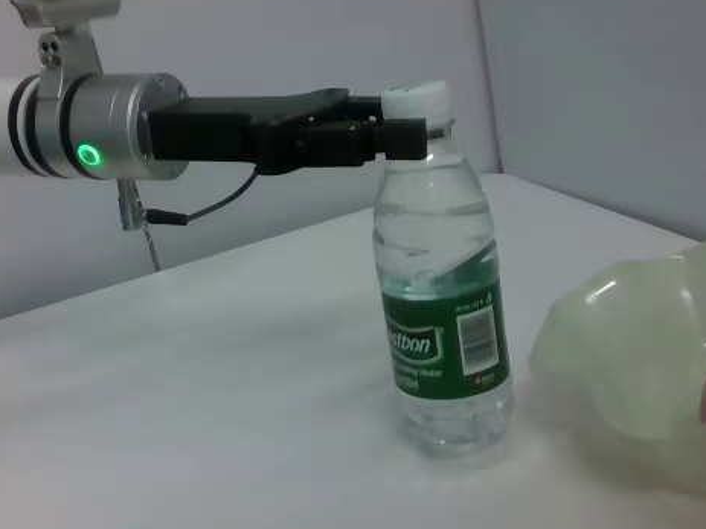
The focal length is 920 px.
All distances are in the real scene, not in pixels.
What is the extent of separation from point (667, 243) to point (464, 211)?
0.31m

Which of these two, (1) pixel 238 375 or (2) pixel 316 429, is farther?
(1) pixel 238 375

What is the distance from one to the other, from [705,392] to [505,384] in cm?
9.4

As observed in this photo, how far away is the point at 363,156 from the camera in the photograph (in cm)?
43.5

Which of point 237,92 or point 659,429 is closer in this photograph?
point 659,429

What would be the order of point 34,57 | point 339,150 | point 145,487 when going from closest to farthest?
point 339,150
point 145,487
point 34,57

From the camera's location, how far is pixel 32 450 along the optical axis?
1.878 ft

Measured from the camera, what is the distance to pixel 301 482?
489 mm

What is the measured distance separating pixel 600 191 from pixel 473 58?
194 millimetres

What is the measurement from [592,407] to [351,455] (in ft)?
0.49

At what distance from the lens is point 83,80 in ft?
1.61

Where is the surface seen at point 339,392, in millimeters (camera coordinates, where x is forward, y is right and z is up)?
(571, -8, -80)

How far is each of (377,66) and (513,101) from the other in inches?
5.15

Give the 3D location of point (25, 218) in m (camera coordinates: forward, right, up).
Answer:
(0.809, -0.289, 0.040)

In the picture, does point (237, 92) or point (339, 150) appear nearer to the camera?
point (339, 150)

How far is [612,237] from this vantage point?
0.72 meters

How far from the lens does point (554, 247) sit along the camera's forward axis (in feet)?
2.38

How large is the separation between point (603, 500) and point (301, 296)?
343 millimetres

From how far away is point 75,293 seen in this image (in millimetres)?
853

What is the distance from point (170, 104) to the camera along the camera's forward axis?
0.48 m

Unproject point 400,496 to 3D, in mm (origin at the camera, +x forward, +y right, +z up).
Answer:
(463, 24, -116)

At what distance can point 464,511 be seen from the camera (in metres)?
0.44

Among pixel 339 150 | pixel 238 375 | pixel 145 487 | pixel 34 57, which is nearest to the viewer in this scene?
pixel 339 150
